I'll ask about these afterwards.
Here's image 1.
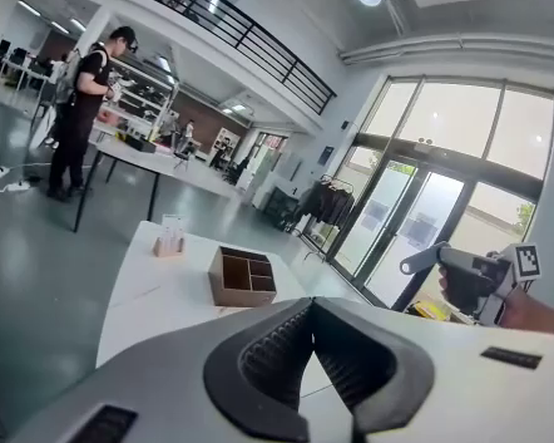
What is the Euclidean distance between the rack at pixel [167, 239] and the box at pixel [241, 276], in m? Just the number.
0.28
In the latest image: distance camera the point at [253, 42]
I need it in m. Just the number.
3.14
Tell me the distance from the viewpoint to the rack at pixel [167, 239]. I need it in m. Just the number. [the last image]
0.62
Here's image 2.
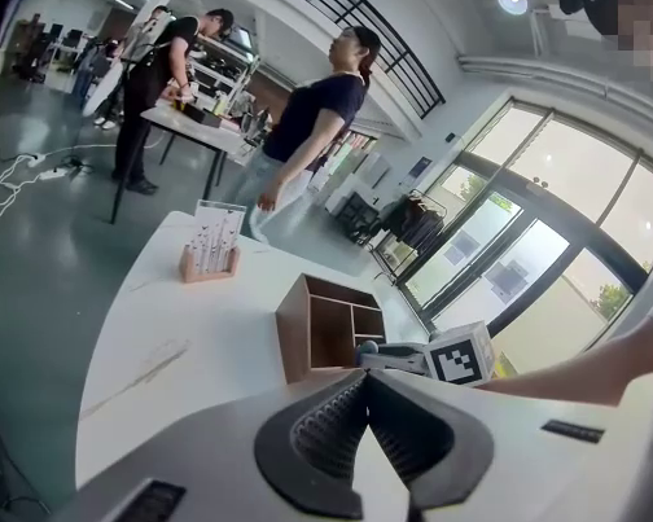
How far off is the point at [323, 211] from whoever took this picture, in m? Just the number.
4.47
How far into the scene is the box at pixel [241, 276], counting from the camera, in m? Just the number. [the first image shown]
0.67
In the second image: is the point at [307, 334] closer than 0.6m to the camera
Yep.
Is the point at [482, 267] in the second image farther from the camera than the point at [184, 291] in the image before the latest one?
Yep.
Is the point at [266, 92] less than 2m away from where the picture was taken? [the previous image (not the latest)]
Nope.
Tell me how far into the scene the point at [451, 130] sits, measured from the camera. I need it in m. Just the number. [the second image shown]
2.97
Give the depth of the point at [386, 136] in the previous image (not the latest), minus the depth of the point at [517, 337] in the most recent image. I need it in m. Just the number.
1.62
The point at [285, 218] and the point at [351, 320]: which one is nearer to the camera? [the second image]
point at [351, 320]
